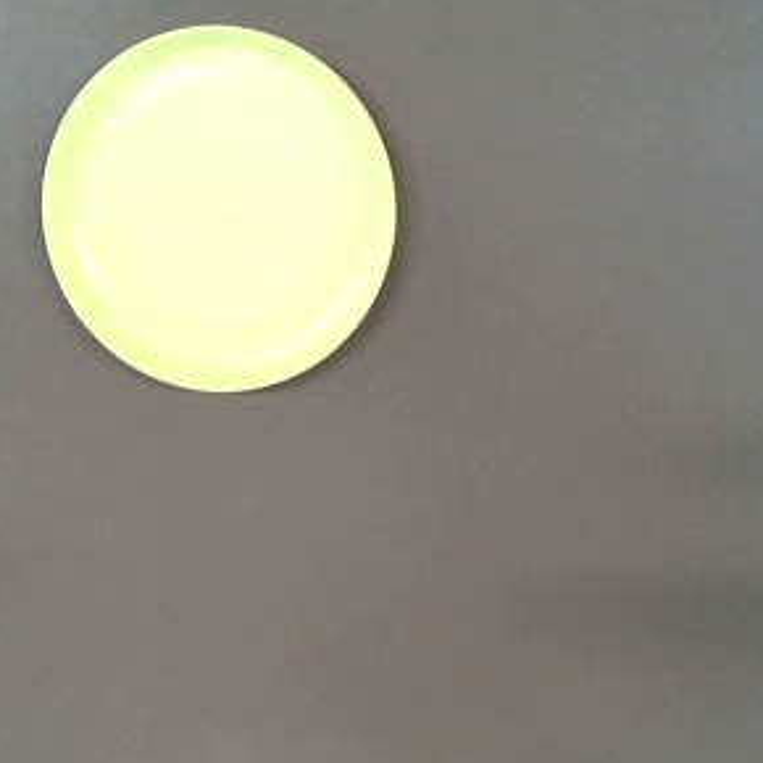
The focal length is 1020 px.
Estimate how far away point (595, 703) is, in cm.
60.5
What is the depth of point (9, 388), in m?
0.582
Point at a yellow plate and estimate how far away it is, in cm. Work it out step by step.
Pixel: (217, 172)
Opposite edges: (219, 27), (219, 390)
Apparent span = 390 - 27 = 363 px
Actual span ≈ 18.6 cm
Depth = focal length × actual span / apparent span = 1020 × 18.6 / 363 = 52.3 cm
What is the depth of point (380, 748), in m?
0.625
